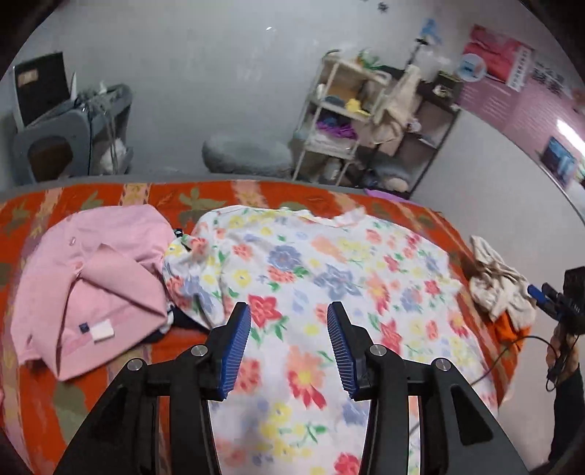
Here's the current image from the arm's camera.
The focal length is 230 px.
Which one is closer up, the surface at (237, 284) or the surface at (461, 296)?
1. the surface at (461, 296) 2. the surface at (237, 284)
2.
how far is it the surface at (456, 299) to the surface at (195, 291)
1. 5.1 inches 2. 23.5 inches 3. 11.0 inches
2.
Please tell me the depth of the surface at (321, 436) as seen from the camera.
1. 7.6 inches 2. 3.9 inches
1.
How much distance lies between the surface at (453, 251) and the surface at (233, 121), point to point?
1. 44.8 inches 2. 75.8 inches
1.
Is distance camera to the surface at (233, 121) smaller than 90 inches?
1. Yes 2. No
1.
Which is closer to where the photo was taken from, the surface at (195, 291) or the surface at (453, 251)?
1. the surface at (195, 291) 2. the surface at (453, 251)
1.
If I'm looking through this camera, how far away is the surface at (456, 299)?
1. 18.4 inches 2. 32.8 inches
1.
